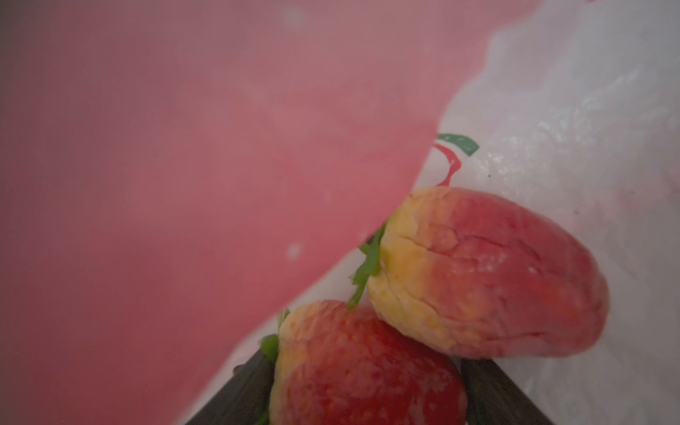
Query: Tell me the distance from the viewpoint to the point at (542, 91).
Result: 10.1cm.
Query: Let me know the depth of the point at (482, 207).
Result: 7.6cm.
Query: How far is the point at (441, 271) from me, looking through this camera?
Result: 7.5cm.
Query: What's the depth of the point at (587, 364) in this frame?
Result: 8.2cm.
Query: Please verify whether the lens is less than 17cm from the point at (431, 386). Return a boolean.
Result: True
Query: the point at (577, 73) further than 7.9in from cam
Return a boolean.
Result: False
